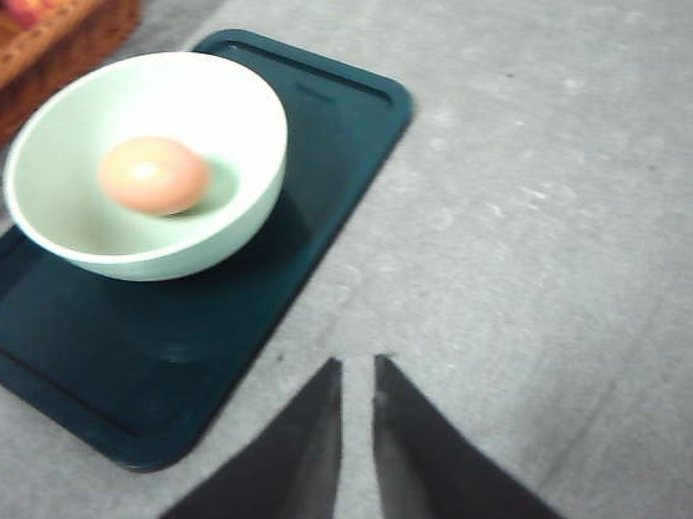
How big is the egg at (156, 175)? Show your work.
True span ≈ 5.4 cm
Edge pixels: (101, 161), (206, 188)
Apparent span = √((206 - 101)² + (188 - 161)²) = 108 px
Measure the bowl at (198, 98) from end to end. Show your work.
True span ≈ 12.9 cm
Edge pixels: (5, 166), (284, 166)
Apparent span = 284 - 5 = 279 px
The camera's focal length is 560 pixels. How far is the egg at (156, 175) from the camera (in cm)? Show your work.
Depth = focal length · true span / apparent span = 560 · 5.4 / 108 = 28.0 cm
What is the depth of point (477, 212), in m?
0.318
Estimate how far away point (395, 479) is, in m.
0.090
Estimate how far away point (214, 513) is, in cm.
6.9
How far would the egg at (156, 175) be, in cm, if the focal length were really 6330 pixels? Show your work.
Depth = focal length · true span / apparent span = 6330 · 5.4 / 108 = 316.5 cm
